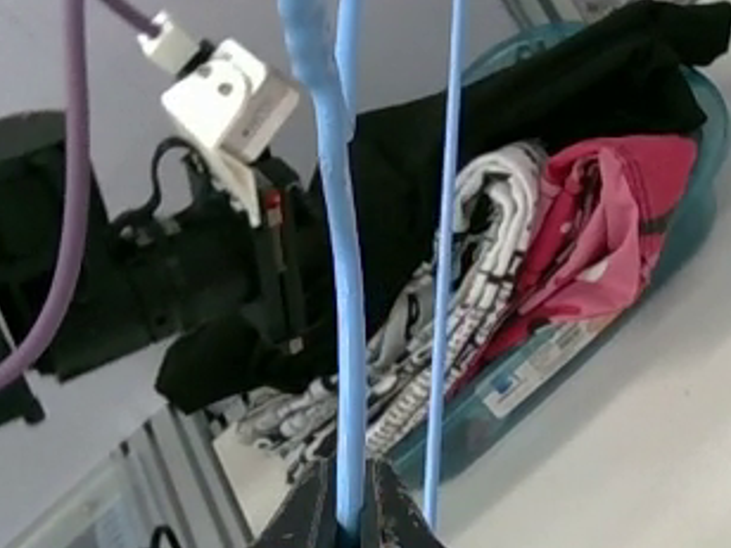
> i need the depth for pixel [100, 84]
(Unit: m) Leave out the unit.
0.678
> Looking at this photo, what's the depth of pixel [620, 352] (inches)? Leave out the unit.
24.0
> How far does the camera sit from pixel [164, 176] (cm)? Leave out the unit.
71.3
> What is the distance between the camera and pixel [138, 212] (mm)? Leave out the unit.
455
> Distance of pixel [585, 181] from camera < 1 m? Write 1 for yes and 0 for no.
1
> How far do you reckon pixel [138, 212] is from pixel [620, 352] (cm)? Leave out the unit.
32.7
